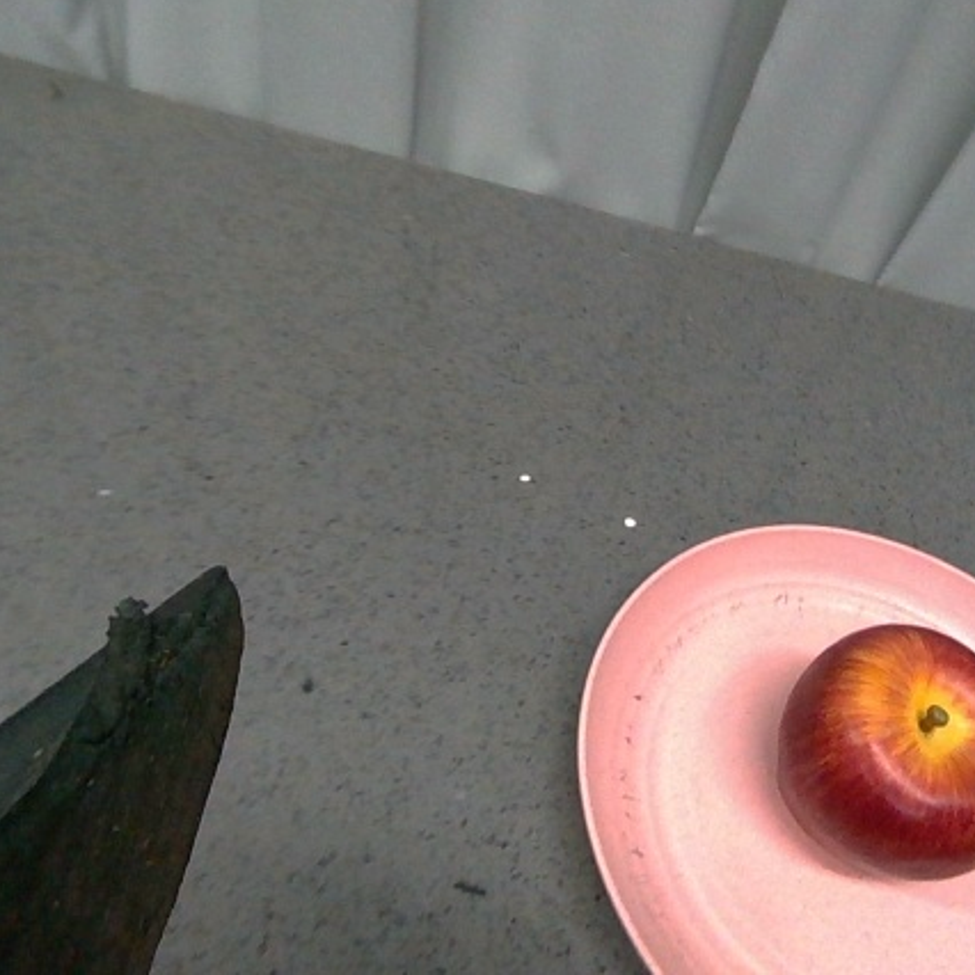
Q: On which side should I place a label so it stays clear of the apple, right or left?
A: left
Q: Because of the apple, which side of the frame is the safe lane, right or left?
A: left
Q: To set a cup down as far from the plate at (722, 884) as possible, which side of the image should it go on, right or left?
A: left
